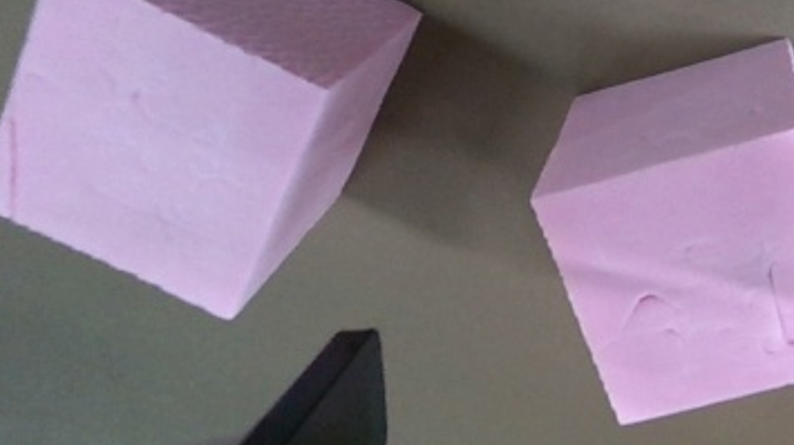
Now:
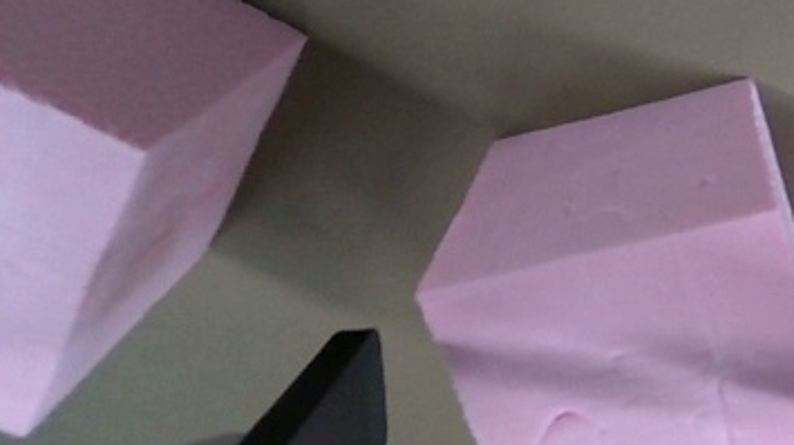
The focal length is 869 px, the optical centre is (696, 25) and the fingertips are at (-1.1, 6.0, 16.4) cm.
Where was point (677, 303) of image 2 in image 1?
[735, 202]
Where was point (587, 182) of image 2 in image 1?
[658, 118]
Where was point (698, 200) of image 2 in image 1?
[749, 123]
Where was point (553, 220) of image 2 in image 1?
[633, 145]
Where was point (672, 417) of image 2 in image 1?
[732, 297]
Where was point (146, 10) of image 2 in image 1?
out of view
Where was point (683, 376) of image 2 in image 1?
[740, 263]
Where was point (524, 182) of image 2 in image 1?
[606, 121]
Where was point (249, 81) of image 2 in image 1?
[386, 45]
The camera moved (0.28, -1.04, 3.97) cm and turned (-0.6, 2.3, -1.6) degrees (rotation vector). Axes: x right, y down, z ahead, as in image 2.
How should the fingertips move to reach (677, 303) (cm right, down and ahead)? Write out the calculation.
Same point in image 1: (735, 202)
Lens distortion: small
Corrected for the turn = (735, 202) rotated by (0.6, -2.3, 1.6) degrees = (695, 193)
Shift in y = 193 − 303 = -110 px
Pixels from centre = 193 − 25 = 168 px
Depth = (focal length × move down − pixels from centre × move ahead) ÷ shift = (869 × (-1.04) − 168 × 3.97) ÷ (-110) = (-903.76 − 666.96) ÷ (-110) = -1570.72 ÷ (-110) = 14.3 cm
Right of the camera = (x − centre x) × depth ÷ focal length = (677 − 696) × 14.3 ÷ 869 = -0.3 cm
Down from the camera = (y − centre y) × depth ÷ focal length = (303 − 25) × 14.3 ÷ 869 = 4.6 cm
Offset = (right, down, depth) − fingertips = (-0.3, 4.6, 14.3) − (-1.1, 6.0, 16.4) = (0.8, -1.4, -2.1) cm
Is that point where the fingertips would close? maybe
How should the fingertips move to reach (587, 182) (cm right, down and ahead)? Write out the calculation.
Same point in image 1: (658, 118)
Lens distortion: small
Corrected for the turn = (658, 118) rotated by (0.6, -2.3, 1.6) degrees = (621, 107)
Shift in y = 107 − 182 = -75 px
Pixels from centre = 107 − 25 = 82 px
Depth = (focal length × move down − pixels from centre × move ahead) ÷ shift = (869 × (-1.04) − 82 × 3.97) ÷ (-75) = (-903.76 − 325.54) ÷ (-75) = -1229.3 ÷ (-75) = 16.4 cm
Right of the camera = (x − centre x) × depth ÷ focal length = (587 − 696) × 16.4 ÷ 869 = -2.1 cm
Down from the camera = (y − centre y) × depth ÷ focal length = (182 − 25) × 16.4 ÷ 869 = 3.0 cm
Offset = (right, down, depth) − fingertips = (-2.1, 3.0, 16.4) − (-1.1, 6.0, 16.4) = (-1.0, -3.0, 0.0) cm
Is that point where the fingertips would close? no
